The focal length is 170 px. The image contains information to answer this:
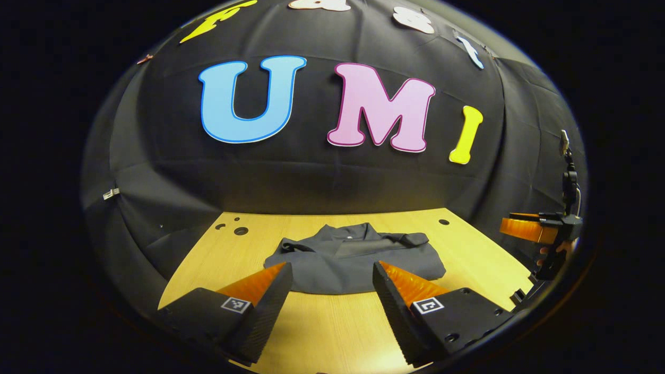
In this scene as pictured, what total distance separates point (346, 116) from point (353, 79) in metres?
0.14

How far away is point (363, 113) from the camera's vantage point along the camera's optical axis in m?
0.46

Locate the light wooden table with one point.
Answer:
(323, 329)

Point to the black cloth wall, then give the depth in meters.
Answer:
(323, 180), 0.577 meters

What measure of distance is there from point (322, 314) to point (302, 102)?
602 millimetres

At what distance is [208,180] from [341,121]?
52.0 cm

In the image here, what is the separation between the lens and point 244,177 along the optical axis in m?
0.52

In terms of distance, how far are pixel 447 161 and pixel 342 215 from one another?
0.51 metres

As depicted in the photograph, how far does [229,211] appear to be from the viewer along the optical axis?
627 mm

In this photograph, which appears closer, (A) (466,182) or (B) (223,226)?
(B) (223,226)

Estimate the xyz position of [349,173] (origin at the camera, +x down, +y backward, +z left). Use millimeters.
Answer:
(-51, -574, -58)

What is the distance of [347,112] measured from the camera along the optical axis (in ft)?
1.49

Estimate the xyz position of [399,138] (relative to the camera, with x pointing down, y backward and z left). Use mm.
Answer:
(-182, -511, -223)

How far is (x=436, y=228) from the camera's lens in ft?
1.90

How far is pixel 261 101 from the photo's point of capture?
401 millimetres

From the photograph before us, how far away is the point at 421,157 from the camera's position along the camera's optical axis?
0.56m

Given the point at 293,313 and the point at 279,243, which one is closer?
the point at 293,313

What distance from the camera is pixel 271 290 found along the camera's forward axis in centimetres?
9.4

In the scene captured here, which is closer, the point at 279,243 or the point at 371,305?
the point at 371,305
